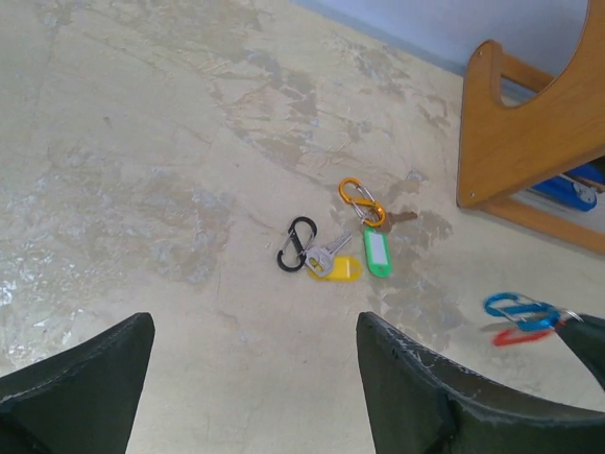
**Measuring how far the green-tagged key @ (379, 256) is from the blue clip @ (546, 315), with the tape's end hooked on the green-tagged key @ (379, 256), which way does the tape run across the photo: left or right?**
right

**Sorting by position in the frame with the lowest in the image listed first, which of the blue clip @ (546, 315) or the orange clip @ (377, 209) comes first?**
the blue clip

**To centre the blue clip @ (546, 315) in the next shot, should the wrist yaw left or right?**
right

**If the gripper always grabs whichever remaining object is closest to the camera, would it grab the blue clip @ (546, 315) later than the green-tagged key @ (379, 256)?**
no

